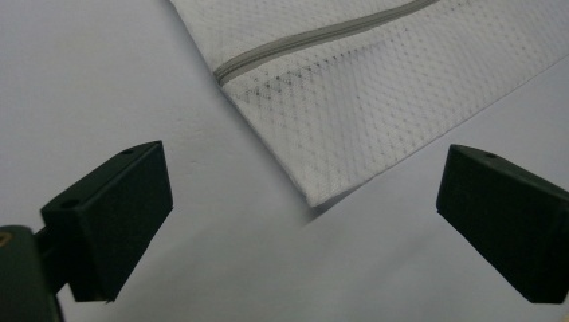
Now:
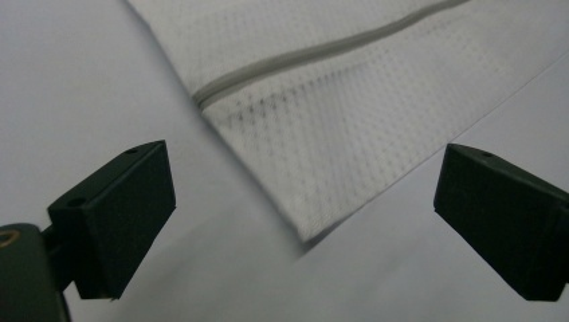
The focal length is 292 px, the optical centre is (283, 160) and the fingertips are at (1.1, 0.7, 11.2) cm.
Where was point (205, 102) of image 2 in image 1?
[225, 78]
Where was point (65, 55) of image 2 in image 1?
[98, 36]
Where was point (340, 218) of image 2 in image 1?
[348, 188]
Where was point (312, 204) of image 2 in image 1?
[321, 174]
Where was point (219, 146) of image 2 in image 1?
[237, 119]
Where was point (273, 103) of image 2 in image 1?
[288, 80]
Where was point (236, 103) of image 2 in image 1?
[254, 79]
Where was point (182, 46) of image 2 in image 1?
[205, 26]
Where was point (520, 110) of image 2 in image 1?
[546, 90]
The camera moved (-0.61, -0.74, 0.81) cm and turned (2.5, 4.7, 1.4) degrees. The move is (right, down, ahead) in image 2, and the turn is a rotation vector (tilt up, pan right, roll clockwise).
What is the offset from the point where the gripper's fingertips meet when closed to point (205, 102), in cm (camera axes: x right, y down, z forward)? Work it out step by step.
Same point in image 1: (225, 78)
Lens distortion: small
Without the rotation = (225, 78) rotated by (-2.5, -4.7, -1.4) degrees = (199, 92)
Parallax in y = 92 − 102 = -10 px
Pixels from centre = 92 − 160 = -68 px
Depth = (focal length × move down − pixels from centre × move ahead) / parallax = (292 × (-0.74) − (-68) × 0.81) / (-10) = (-216.08 − (-55.08)) / (-10) = -161 / (-10) = 16.1 cm
Right of the camera = (x − centre x) × depth / focal length = (205 − 283) × 16.1 / 292 = -4.3 cm
Down from the camera = (y − centre y) × depth / focal length = (102 − 160) × 16.1 / 292 = -3.2 cm
From the fingertips = (right, down, depth) − fingertips = (-4.3, -3.2, 16.1) − (1.1, 0.7, 11.2) = (-5.4, -3.9, 4.9) cm
Is that point where the fingertips would close? no
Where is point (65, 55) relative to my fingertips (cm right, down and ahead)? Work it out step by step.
Same point in image 1: (98, 36)
Lens distortion: small
Without the rotation = (98, 36) rotated by (-2.5, -4.7, -1.4) degrees = (63, 49)
Parallax in y = 49 − 55 = -6 px, too small to triangulate
Estimated depth ≈ 16.7 cm
Right of the camera ≈ -12.6 cm
Down from the camera ≈ -6.1 cm
From the fingertips = (right, down, depth) − fingertips = (-12.6, -6.1, 16.7) − (1.1, 0.7, 11.2) = (-13.7, -6.8, 5.5) cm
Is that point where the fingertips would close? no
